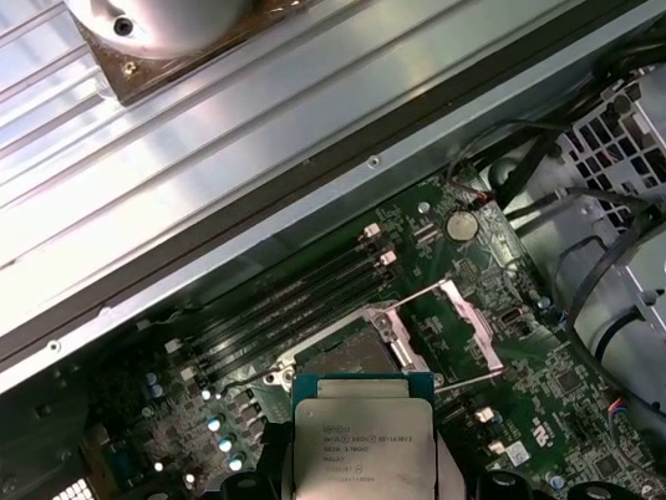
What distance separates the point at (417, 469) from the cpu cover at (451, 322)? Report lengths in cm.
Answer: About 18.6 cm.
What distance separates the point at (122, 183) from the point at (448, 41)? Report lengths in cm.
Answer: About 25.0 cm.
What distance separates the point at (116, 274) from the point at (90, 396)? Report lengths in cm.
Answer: About 18.3 cm.
